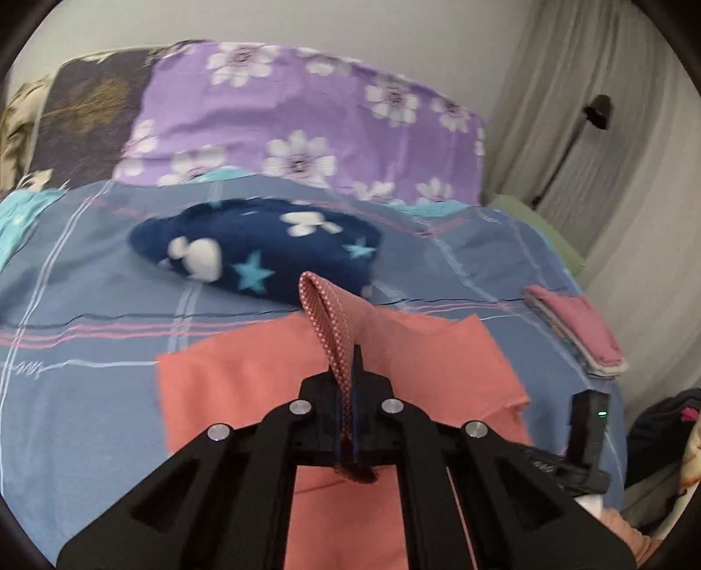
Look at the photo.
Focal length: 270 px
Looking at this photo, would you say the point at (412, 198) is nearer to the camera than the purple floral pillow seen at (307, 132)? no
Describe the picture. A black gripper pinches a piece of salmon-orange fabric above a bed with a blue striped sheet and patterned pillows, with pale curtains to the right.
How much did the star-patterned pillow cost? Can't tell from the photo.
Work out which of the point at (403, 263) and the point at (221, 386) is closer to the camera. the point at (221, 386)
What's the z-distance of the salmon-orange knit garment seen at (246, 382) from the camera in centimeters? 22.5 centimetres
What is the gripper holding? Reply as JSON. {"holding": "salmon-orange cloth"}
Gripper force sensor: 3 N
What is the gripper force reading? The gripper force sensor reads 3 N.
